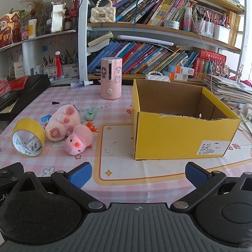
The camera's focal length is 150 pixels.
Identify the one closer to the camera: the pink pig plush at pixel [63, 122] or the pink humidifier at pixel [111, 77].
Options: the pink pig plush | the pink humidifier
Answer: the pink pig plush
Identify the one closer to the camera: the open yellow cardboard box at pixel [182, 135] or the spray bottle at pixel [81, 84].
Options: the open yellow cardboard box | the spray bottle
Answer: the open yellow cardboard box
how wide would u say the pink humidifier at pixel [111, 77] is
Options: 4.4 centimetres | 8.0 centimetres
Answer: 8.0 centimetres
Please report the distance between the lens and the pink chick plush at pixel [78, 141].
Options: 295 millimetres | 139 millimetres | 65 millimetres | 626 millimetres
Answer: 295 millimetres
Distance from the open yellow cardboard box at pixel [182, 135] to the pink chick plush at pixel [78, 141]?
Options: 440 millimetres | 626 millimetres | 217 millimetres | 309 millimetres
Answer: 217 millimetres
